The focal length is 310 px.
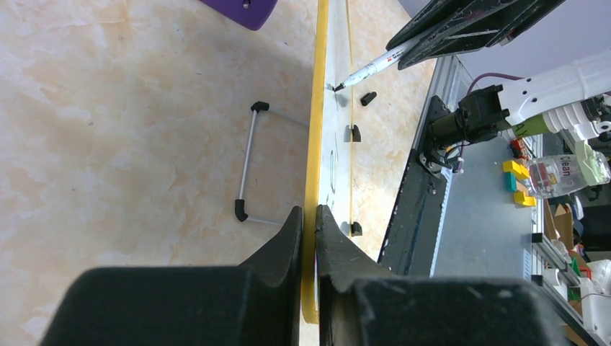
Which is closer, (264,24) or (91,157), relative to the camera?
(91,157)

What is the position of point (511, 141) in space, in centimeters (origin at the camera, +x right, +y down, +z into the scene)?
(60.7, -9.5, 93.1)

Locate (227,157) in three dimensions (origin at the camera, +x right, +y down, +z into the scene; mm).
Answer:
(-98, -18, 365)

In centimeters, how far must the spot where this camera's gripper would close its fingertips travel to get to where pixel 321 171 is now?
2.2

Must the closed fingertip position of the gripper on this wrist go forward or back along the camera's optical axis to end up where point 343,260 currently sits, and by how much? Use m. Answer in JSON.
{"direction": "back", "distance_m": 0.067}

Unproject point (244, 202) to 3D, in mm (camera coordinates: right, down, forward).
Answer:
(-77, 34, 365)

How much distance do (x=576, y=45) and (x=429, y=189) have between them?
1.678 feet

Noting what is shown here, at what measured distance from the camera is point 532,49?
0.749 m

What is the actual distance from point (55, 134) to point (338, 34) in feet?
0.852

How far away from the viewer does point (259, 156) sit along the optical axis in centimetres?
39.2

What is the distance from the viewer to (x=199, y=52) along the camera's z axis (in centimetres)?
37.4

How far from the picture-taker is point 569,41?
27.83 inches

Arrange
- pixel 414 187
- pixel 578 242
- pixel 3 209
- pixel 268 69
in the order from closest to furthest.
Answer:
pixel 3 209, pixel 268 69, pixel 414 187, pixel 578 242

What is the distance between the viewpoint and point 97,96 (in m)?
0.298

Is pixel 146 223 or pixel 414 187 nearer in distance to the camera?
pixel 146 223

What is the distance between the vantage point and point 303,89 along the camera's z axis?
1.520ft

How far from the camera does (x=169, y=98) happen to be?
0.340m

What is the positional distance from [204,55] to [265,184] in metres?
0.174

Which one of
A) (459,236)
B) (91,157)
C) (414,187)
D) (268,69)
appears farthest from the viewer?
(459,236)

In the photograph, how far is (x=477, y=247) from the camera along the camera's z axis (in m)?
0.663

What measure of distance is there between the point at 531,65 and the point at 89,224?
3.158 ft

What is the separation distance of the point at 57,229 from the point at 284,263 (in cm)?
27.3

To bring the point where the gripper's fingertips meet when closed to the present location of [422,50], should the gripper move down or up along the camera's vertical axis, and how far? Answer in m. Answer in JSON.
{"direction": "up", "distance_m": 0.112}

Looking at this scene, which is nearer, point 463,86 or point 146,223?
point 146,223

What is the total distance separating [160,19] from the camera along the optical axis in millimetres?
354

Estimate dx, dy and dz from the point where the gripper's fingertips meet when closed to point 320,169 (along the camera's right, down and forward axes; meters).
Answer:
(0.005, -0.021, 0.005)

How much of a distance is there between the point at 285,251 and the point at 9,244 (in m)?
0.274
